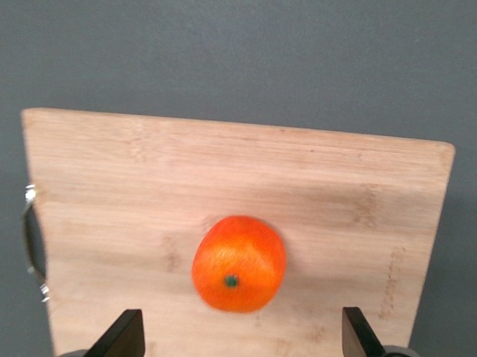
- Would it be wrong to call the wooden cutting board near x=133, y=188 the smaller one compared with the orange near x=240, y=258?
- Yes.
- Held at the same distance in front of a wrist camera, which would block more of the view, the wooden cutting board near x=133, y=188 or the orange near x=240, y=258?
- The wooden cutting board.
